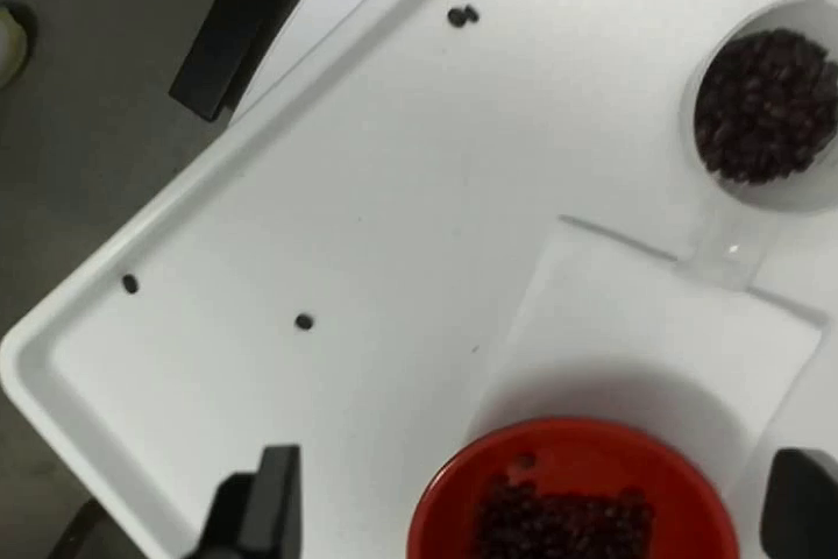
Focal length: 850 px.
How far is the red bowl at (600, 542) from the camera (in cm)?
42.8
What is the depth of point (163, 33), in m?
1.183
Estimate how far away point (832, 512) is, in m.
0.138
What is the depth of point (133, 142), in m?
1.239
